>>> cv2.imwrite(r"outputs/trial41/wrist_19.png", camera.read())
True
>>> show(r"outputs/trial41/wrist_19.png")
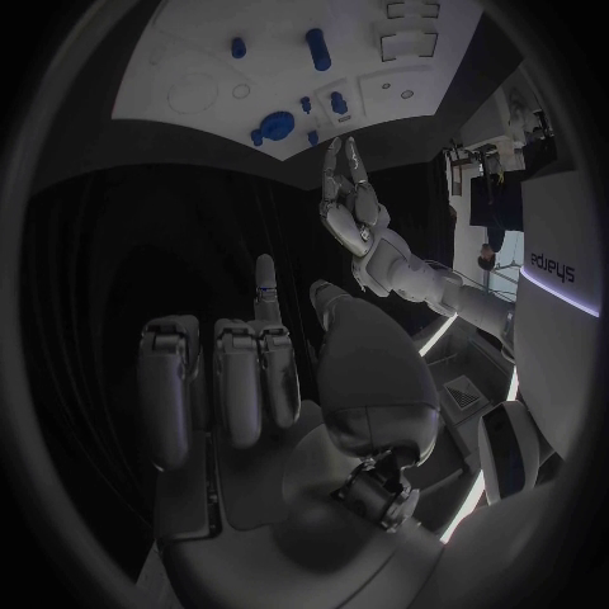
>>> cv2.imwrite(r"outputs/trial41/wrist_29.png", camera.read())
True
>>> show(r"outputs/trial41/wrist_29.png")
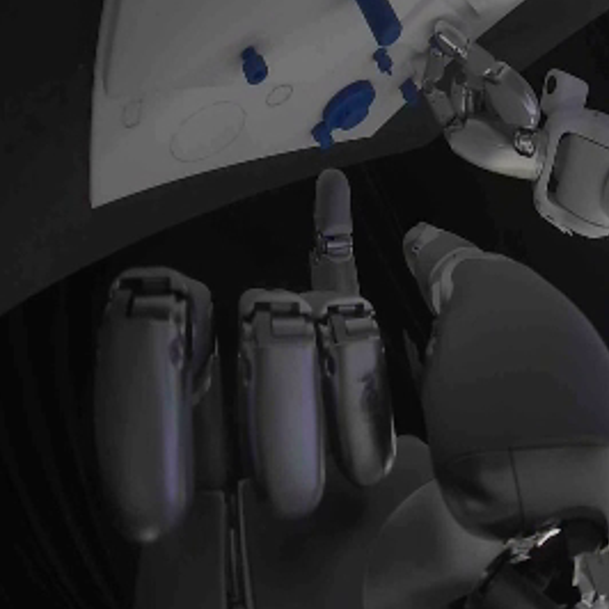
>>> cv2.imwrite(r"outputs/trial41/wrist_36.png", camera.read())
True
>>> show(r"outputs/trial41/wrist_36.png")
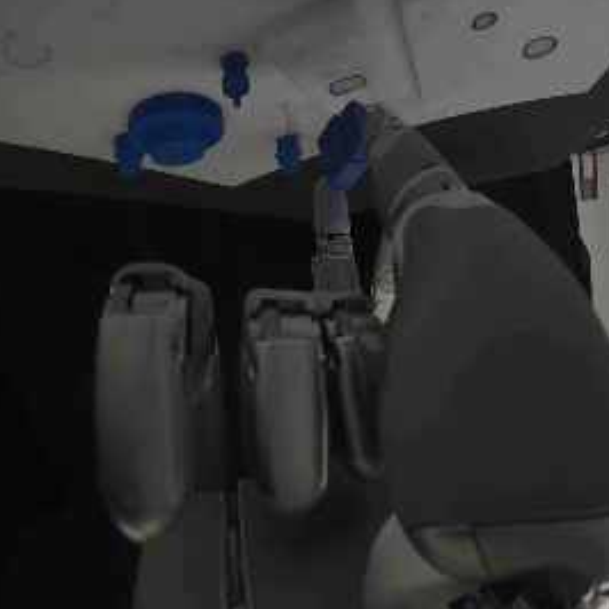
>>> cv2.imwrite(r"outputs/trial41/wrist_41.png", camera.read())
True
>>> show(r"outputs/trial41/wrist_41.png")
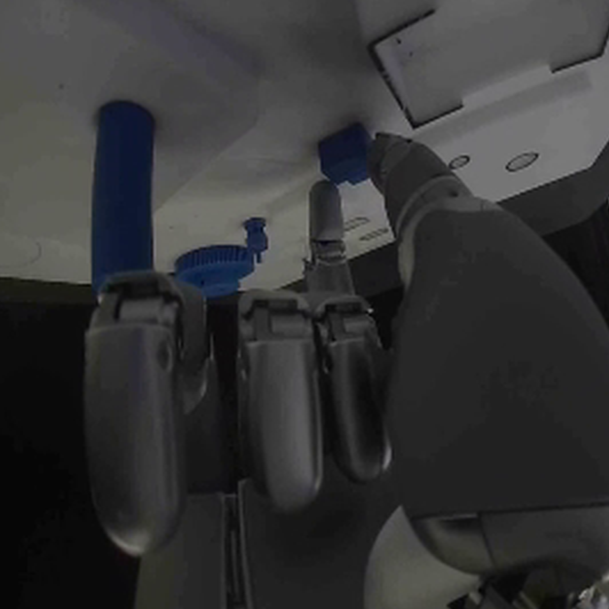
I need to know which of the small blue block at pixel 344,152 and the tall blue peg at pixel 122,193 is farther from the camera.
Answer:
small blue block
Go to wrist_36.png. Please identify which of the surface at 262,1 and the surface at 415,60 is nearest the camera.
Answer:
surface at 262,1
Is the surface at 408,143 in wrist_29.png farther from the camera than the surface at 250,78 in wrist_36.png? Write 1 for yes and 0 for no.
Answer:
1
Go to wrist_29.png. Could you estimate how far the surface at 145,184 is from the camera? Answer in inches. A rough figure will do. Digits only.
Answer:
9
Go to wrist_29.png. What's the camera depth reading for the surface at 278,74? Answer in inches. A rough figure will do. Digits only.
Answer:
8
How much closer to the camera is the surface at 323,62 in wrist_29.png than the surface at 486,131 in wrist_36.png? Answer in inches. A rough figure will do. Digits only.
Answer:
3
